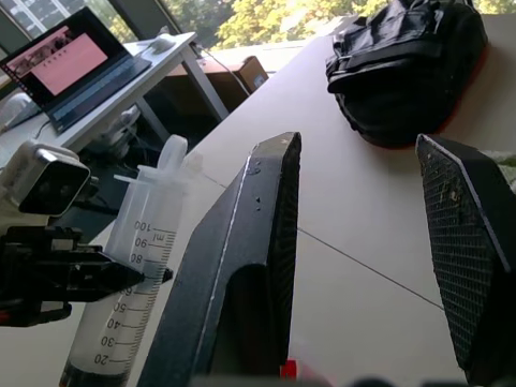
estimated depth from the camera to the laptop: 1103 millimeters
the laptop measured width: 247 millimeters
